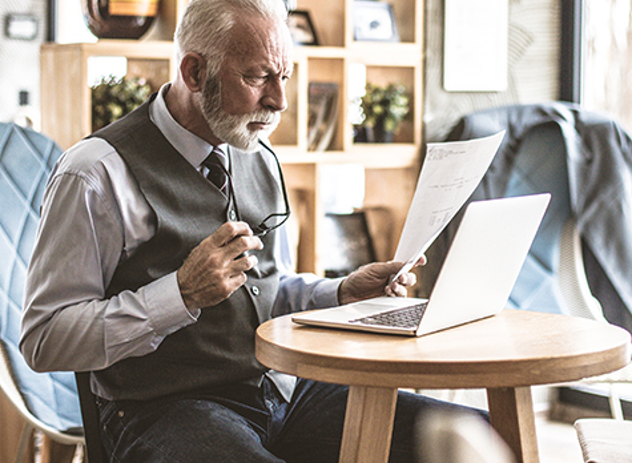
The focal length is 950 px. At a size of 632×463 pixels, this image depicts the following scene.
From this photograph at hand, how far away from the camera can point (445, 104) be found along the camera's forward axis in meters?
3.61

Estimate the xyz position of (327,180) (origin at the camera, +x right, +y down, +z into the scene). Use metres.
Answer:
(0.05, -0.20, 3.70)

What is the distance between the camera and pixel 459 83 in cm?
362

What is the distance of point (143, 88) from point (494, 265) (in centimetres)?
164

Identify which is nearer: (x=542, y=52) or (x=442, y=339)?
(x=442, y=339)

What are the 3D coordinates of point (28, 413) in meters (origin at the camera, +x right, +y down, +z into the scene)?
(-0.65, 0.41, 2.15)

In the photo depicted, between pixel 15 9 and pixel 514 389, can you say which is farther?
pixel 15 9

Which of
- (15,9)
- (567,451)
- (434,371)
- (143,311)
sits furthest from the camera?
(15,9)

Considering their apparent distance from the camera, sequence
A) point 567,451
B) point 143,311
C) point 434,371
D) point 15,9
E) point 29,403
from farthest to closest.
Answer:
point 15,9 > point 567,451 > point 29,403 > point 143,311 > point 434,371

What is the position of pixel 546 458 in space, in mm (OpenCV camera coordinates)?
(794, 782, 3246)

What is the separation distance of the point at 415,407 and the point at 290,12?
1.90m

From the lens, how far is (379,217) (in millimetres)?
3588

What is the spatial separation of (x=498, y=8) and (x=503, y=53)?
0.18 meters

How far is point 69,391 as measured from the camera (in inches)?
89.5

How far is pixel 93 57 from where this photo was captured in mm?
2851

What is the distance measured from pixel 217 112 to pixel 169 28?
51.0 inches

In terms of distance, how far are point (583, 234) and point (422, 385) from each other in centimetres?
210

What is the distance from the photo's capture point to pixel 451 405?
1.84 metres

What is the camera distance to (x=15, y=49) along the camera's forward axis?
6.67 metres

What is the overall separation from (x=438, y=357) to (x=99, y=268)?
2.05 ft

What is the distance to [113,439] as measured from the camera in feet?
5.45

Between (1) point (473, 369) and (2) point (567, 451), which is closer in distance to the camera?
(1) point (473, 369)

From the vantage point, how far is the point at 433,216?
5.12 ft
